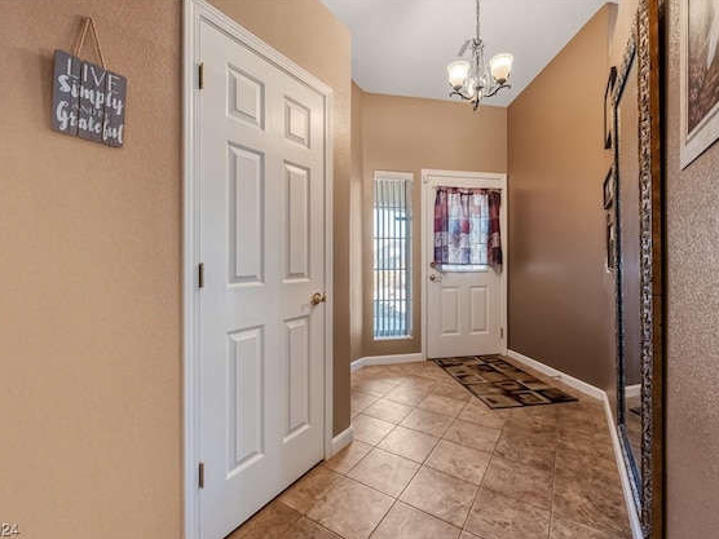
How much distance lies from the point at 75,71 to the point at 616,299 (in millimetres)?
2429

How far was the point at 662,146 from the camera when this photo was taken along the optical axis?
974 millimetres

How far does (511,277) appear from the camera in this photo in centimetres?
393

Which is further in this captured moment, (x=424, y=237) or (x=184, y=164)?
(x=424, y=237)

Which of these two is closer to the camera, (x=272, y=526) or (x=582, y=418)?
(x=272, y=526)

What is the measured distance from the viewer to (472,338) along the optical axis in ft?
13.0

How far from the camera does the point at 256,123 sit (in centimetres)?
147

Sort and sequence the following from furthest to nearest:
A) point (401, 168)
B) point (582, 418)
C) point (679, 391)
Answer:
point (401, 168), point (582, 418), point (679, 391)

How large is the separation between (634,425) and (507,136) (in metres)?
3.48

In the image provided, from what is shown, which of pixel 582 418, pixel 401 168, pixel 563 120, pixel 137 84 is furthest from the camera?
pixel 401 168

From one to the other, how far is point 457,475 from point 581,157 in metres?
2.60

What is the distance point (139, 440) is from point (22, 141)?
94cm

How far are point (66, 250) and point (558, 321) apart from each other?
11.5 feet

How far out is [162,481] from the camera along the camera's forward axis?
1.17 metres

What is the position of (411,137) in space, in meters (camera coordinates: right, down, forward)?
(0.59, -1.50, 3.79)

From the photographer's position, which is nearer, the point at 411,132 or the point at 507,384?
the point at 507,384

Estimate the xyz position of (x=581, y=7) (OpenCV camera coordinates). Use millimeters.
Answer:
(1636, -1939, 2467)

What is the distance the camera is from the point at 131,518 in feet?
3.60

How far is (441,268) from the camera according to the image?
12.7ft

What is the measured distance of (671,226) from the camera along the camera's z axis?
0.92 m

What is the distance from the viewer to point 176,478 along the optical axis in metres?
1.20

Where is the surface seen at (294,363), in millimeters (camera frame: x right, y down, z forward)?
(-327, 471, 1676)

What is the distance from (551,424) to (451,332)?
66.4 inches
